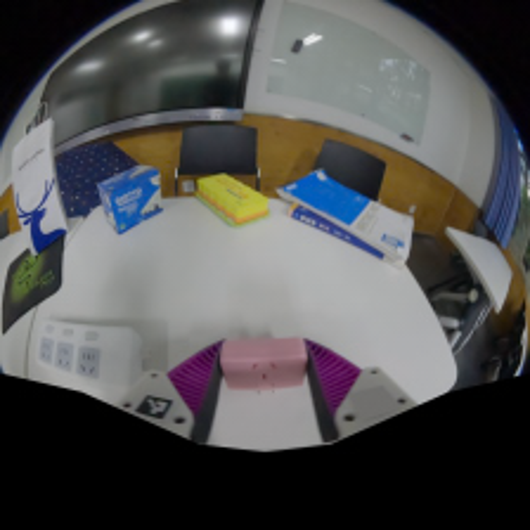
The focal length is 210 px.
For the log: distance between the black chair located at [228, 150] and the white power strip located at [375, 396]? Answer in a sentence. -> A straight line from the black chair located at [228, 150] to the white power strip located at [375, 396] would be 45.4 inches long.
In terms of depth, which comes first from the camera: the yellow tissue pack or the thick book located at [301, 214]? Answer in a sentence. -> In this photo, of the yellow tissue pack and the thick book located at [301, 214], the one closer to the camera is the yellow tissue pack.
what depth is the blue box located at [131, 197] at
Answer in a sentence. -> Along the camera's viewing axis, the blue box located at [131, 197] is 11.6 inches out.
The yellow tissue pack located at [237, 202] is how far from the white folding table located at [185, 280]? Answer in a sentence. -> The white folding table located at [185, 280] and the yellow tissue pack located at [237, 202] sit about 6.5 inches from each other.
